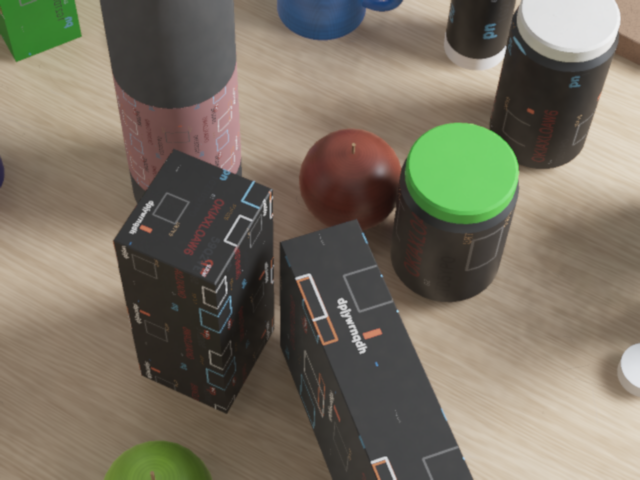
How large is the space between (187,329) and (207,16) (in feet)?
0.665

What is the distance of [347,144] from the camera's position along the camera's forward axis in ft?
3.245

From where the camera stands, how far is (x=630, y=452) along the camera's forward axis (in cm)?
94.2

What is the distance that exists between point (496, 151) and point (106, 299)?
1.029ft

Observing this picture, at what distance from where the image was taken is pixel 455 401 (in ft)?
3.150

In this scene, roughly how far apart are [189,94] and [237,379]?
8.09 inches

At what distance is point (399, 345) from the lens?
816mm

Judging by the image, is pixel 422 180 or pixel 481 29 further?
pixel 481 29

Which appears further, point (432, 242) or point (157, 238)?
point (432, 242)

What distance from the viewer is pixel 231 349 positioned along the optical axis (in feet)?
2.915

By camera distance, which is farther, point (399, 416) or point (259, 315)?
point (259, 315)

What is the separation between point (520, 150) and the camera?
1.051m

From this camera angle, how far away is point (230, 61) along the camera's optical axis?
0.901m

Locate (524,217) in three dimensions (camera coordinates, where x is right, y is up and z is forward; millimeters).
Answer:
(162, 18, 1046)

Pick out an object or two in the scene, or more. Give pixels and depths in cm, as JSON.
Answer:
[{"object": "box", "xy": [199, 278], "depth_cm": 79.3}]

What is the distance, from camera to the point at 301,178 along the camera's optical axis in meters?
1.005

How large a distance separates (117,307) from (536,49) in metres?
0.365

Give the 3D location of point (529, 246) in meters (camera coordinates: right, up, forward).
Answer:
(0.164, -0.005, 1.032)
